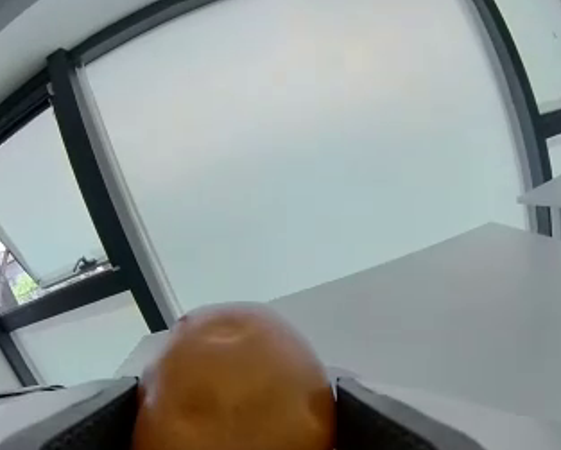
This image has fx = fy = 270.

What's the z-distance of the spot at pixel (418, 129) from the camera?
93.3 centimetres

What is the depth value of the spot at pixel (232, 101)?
86.5 centimetres

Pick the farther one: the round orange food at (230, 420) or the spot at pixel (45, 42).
the spot at pixel (45, 42)

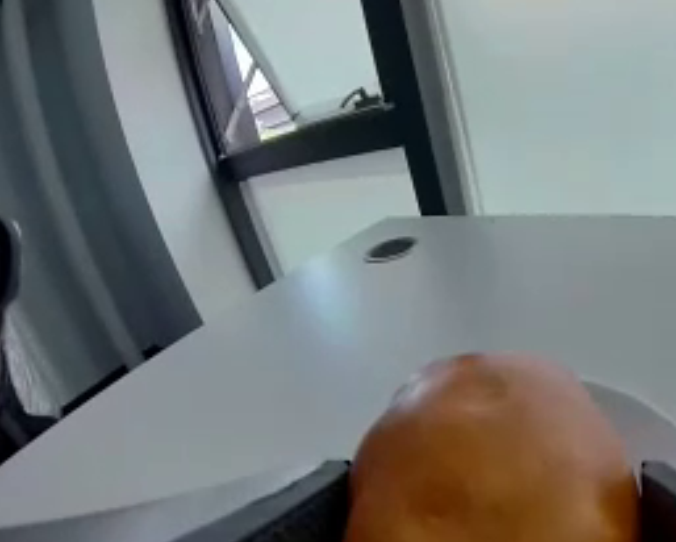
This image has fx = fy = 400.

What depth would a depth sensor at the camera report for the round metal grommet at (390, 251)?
47.2 centimetres

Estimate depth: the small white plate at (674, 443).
11.7 centimetres

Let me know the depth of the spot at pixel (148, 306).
163.9 centimetres

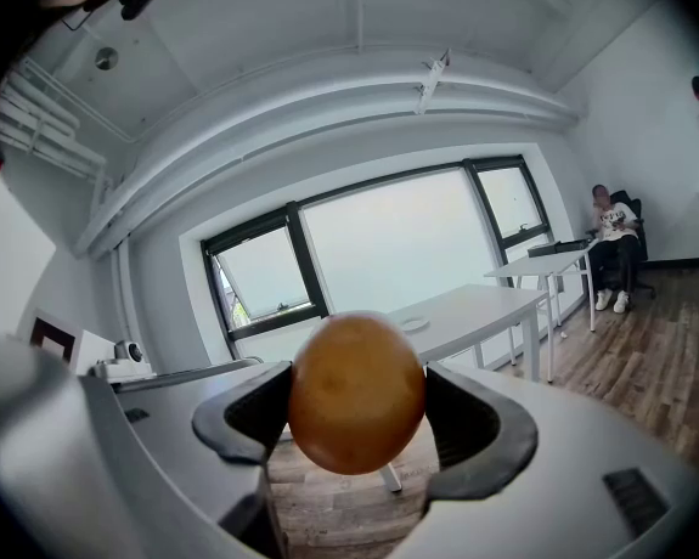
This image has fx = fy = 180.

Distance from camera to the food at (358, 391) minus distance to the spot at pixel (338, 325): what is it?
-2.4 centimetres

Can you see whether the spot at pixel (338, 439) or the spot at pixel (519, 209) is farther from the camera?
the spot at pixel (519, 209)

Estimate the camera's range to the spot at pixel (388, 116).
95.9 centimetres

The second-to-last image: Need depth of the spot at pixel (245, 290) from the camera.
159.8 centimetres

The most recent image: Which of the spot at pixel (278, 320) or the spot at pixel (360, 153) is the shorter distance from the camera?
the spot at pixel (360, 153)

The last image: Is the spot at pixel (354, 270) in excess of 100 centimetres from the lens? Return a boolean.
true

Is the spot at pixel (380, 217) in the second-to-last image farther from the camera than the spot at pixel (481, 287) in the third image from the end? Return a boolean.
true

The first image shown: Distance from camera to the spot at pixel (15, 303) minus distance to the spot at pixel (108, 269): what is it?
13.3 centimetres

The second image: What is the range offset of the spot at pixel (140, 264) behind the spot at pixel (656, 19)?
119.9 centimetres

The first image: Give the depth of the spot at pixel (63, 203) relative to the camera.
93.8 centimetres

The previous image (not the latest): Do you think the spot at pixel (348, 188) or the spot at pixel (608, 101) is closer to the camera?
the spot at pixel (608, 101)

